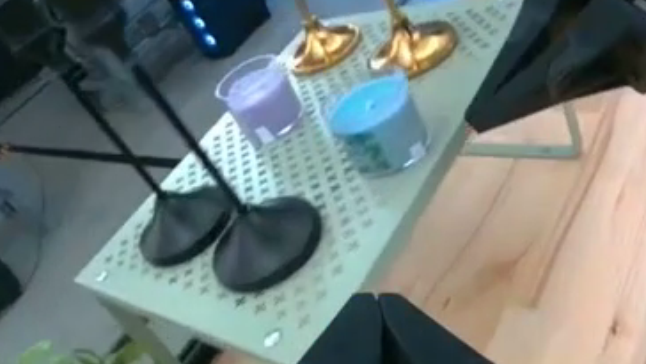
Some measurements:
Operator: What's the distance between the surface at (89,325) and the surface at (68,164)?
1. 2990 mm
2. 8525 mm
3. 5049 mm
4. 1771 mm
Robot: 4
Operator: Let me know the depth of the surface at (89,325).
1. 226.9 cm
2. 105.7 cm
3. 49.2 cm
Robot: 1
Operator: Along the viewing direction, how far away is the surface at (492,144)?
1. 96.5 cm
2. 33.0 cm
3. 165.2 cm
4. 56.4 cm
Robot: 4
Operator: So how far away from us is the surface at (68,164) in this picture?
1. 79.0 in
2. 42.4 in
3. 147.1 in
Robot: 3
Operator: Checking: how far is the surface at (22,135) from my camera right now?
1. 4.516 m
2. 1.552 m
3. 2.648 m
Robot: 1
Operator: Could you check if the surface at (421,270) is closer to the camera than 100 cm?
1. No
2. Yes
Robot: 2
